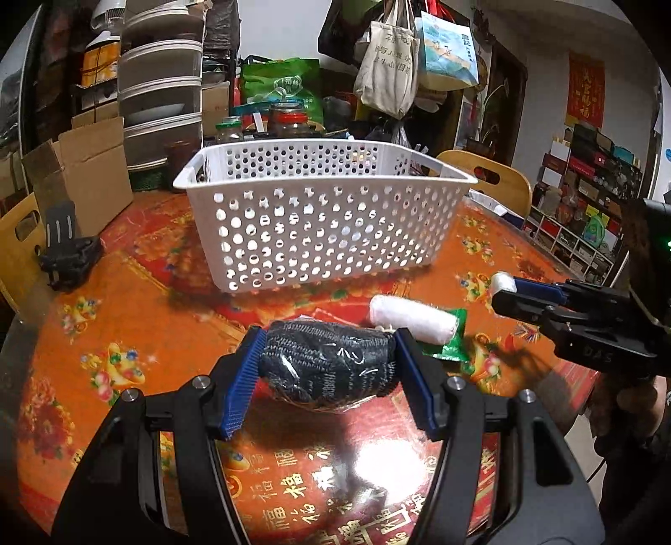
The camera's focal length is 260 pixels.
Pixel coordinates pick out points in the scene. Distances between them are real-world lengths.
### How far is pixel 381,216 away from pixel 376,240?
~2.6 cm

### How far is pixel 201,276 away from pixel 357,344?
~23.2 cm

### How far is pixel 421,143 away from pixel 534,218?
~220.3 cm

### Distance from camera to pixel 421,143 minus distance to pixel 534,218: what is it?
Approximately -114.7 cm.

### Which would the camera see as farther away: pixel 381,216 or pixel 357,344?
Farther: pixel 381,216

